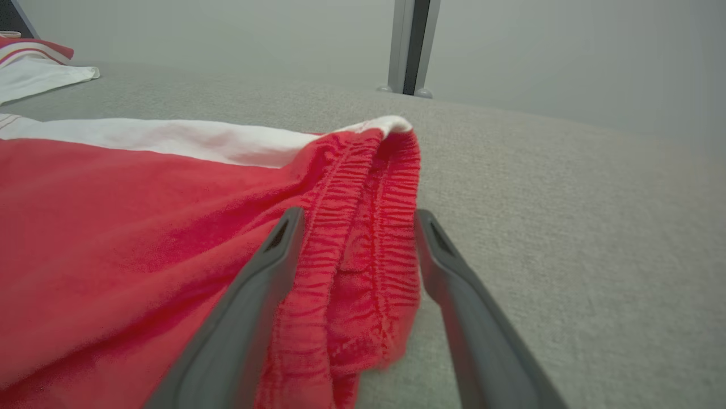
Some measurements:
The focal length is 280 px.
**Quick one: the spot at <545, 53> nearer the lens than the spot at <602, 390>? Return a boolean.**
False

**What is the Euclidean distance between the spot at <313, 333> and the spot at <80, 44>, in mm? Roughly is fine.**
Approx. 1069 millimetres.

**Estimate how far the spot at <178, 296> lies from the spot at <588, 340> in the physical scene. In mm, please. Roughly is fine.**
Approx. 169 millimetres.

